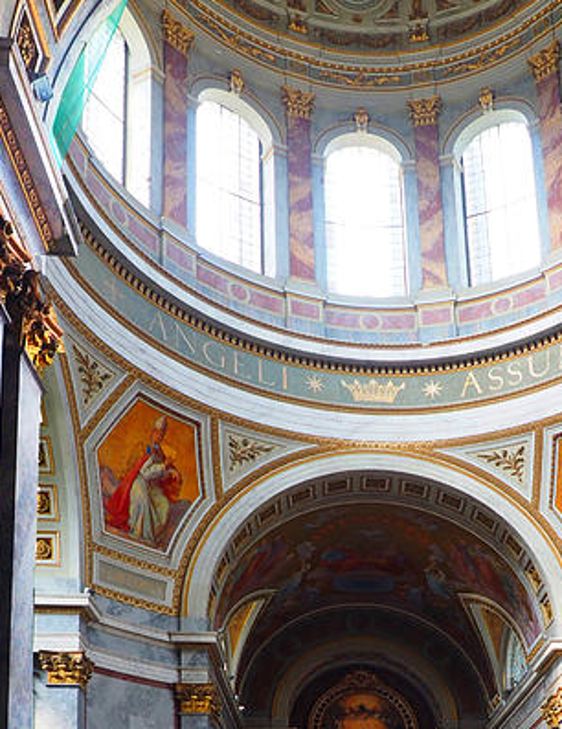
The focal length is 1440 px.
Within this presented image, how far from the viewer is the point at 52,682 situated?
20.1m

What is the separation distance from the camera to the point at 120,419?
21530 millimetres

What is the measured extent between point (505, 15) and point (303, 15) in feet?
12.8

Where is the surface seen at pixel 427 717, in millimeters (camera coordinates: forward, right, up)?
(35066, 3505, -8354)

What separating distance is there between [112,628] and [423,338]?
25.6 feet

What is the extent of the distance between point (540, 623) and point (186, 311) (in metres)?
8.62

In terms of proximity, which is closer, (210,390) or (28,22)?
(28,22)

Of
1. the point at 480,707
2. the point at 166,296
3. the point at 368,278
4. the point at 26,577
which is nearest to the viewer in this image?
the point at 26,577

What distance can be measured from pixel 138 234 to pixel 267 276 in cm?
365

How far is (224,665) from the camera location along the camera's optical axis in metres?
26.4

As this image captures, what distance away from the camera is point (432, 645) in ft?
113

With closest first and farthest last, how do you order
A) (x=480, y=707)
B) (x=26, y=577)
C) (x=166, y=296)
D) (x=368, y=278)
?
(x=26, y=577), (x=166, y=296), (x=368, y=278), (x=480, y=707)

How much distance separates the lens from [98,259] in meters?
21.1

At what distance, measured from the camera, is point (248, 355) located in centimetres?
2428

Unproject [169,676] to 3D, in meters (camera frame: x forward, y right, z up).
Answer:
(22.68, -1.66, -4.72)

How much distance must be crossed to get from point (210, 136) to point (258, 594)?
9314mm

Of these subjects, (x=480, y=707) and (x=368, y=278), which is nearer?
(x=368, y=278)

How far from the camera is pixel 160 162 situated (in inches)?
939

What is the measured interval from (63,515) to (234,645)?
993cm

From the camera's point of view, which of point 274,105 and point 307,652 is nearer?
point 274,105

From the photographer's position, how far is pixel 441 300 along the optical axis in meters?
26.0

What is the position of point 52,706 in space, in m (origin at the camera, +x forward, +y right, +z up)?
(20.06, -3.02, -4.53)

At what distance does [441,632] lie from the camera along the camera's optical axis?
110 ft
